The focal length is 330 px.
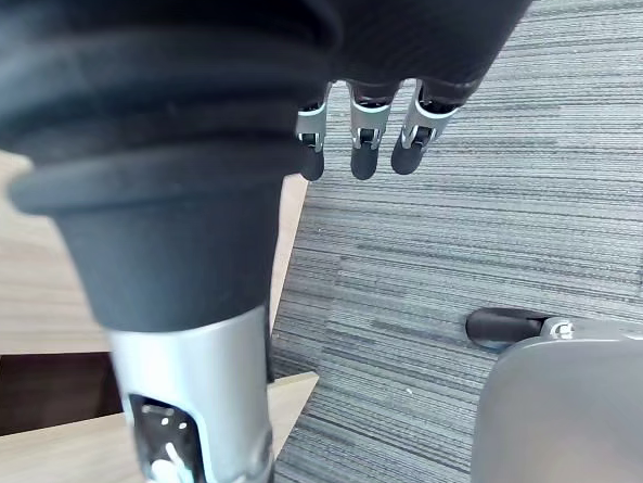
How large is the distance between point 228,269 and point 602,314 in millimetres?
628

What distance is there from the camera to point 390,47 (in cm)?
6.9

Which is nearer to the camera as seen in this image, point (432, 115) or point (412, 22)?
point (412, 22)

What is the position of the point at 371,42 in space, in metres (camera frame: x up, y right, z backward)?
(0.040, 0.010, -0.067)

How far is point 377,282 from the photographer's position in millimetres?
630

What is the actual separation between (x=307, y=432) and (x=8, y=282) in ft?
1.746

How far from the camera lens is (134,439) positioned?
6.4 cm

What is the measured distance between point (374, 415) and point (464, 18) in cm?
62.3

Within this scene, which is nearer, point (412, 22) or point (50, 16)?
point (50, 16)

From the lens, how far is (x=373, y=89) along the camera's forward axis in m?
0.118

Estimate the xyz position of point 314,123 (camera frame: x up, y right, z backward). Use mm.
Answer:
(50, -3, -140)

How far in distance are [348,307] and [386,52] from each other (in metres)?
0.596

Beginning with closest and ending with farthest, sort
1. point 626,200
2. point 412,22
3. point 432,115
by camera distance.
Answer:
point 412,22 → point 432,115 → point 626,200

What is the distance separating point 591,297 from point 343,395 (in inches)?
17.16

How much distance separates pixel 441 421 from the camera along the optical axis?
0.533 meters

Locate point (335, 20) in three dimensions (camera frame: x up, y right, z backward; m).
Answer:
(0.037, 0.002, -0.056)

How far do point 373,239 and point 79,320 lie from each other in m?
0.490

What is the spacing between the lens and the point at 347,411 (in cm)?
59.3

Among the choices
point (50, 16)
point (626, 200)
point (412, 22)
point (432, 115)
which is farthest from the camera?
point (626, 200)

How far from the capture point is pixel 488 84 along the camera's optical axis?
0.633 metres

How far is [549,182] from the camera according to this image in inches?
21.89

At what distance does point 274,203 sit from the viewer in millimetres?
62

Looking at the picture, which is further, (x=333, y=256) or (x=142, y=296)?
(x=333, y=256)
